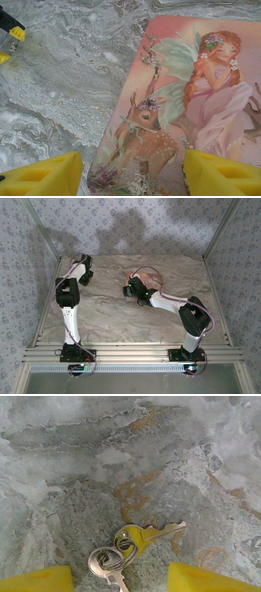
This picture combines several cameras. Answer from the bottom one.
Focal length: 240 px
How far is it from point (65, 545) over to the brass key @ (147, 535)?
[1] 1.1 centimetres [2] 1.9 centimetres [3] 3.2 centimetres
[3]
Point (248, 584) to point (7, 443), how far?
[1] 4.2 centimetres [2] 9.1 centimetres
[2]
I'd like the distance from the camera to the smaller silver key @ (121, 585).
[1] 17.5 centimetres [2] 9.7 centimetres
[2]
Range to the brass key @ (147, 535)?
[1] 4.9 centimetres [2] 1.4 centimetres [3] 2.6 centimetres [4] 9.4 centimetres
[4]
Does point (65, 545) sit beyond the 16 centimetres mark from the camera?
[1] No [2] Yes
[1]
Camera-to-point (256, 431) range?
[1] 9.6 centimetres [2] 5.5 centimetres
[1]
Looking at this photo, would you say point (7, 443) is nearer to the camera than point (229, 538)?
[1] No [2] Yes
[2]
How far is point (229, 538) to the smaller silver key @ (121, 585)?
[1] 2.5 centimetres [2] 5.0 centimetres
[2]
